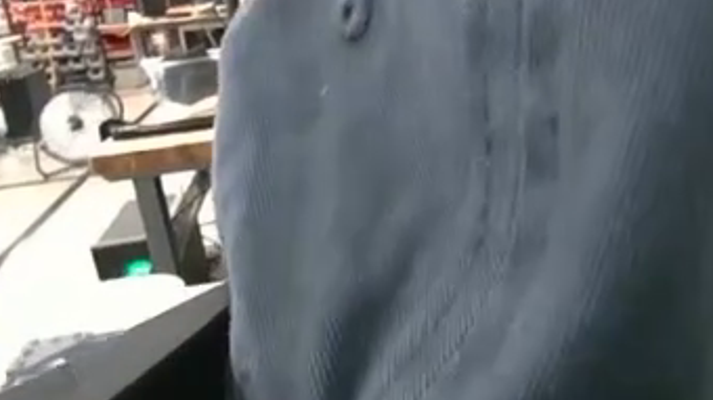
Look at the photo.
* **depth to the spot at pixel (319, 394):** 7.7 centimeters
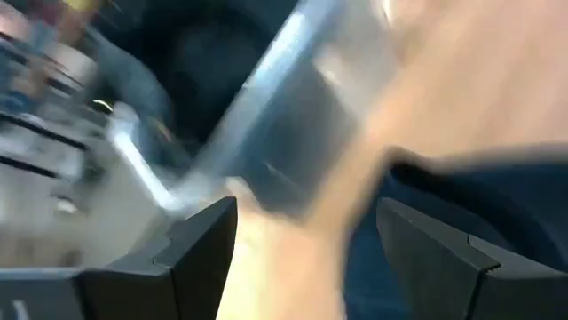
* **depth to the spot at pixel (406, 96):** 30.8 centimeters
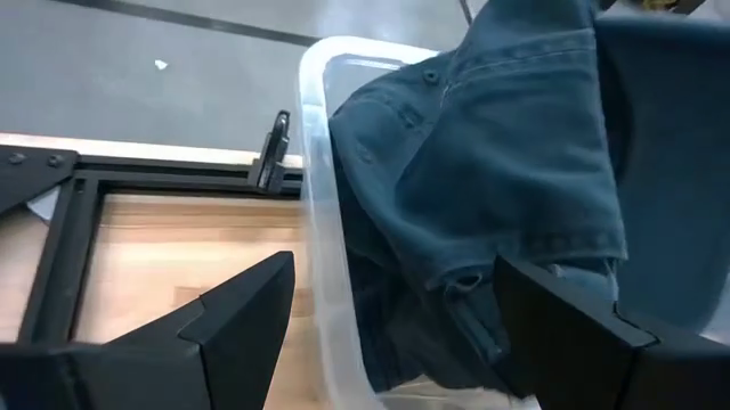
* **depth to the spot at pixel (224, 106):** 143.7 centimeters
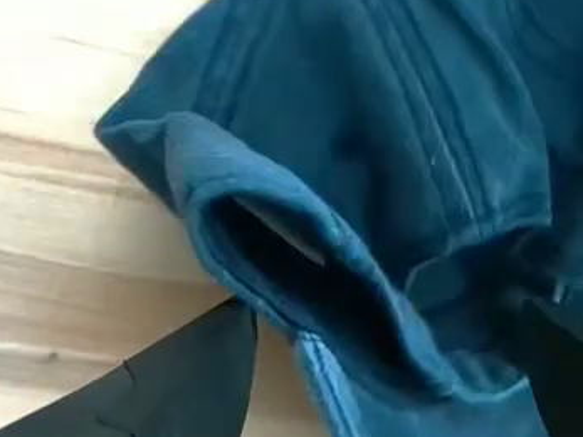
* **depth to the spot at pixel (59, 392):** 15.2 centimeters
